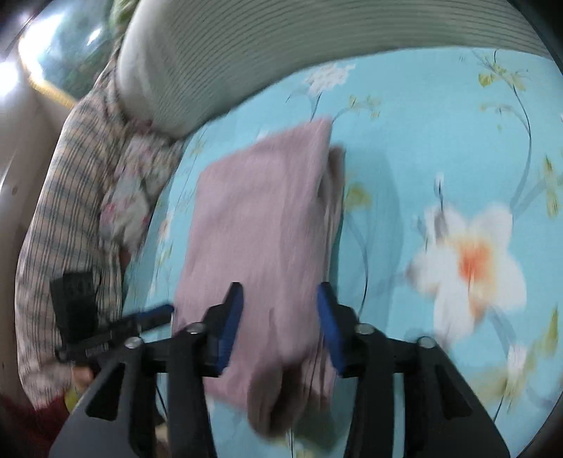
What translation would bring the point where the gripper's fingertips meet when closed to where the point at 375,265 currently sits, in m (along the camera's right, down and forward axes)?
(0.077, -0.010, 0.033)

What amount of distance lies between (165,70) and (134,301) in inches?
22.99

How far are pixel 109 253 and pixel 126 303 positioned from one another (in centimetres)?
17.7

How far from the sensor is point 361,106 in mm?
196

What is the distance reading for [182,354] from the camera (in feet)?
0.202

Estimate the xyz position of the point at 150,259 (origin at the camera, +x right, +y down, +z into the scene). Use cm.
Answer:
(-33.8, 7.1, 49.5)

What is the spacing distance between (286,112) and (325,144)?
0.128 metres

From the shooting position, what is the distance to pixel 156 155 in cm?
56.5

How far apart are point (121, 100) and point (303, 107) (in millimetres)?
560

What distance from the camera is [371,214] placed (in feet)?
0.573

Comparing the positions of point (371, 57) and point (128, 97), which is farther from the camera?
point (128, 97)

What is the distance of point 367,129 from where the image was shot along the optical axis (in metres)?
0.189

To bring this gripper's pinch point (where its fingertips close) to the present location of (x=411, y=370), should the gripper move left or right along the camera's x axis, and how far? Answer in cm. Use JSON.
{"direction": "right", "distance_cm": 5.0}

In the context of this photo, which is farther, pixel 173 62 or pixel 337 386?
pixel 173 62

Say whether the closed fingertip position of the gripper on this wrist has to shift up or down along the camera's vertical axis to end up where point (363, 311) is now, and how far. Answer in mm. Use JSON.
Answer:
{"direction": "down", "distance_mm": 27}

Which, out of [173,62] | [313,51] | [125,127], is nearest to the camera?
[313,51]

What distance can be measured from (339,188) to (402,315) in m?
0.125

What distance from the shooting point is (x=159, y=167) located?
1.856ft

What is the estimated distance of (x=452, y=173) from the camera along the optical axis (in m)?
0.124

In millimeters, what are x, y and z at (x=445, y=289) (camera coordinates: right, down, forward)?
(117, 40, 116)

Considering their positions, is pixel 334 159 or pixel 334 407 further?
pixel 334 159

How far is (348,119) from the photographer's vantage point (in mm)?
205

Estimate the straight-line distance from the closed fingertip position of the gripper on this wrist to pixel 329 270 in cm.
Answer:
7.5

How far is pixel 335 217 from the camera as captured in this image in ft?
0.619

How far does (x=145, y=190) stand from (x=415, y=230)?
26.75 inches

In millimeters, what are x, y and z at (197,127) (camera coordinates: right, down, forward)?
(-211, -270, 483)

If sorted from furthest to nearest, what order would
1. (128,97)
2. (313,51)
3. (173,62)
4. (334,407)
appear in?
(128,97), (173,62), (313,51), (334,407)
